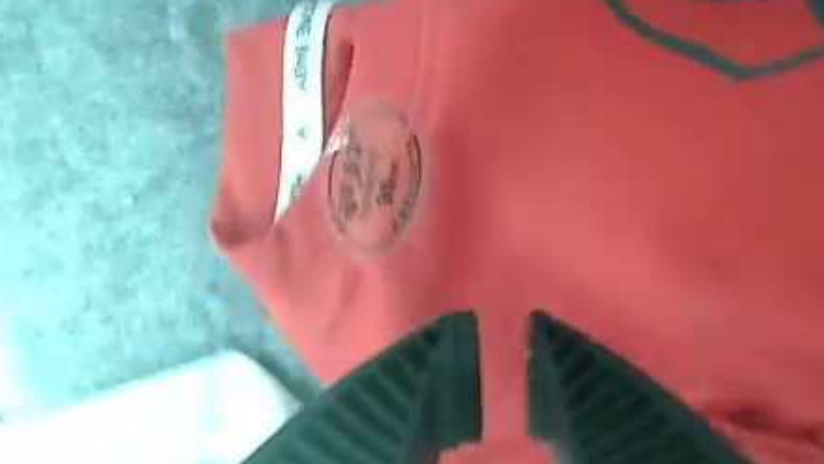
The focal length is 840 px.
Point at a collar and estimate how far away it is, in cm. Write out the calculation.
Pixel: (306, 104)
Edge pixels: (265, 238), (283, 19)
Size in pixels = sqrt((283 - 265)^2 + (238 - 19)^2) = 220 px
Actual size ≈ 5.3 cm
Depth = focal length * actual size / size in pixels = 840 * 5.3 / 220 = 20.2 cm
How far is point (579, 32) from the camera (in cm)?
19.8
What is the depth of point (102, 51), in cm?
22.7
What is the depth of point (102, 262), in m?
0.240
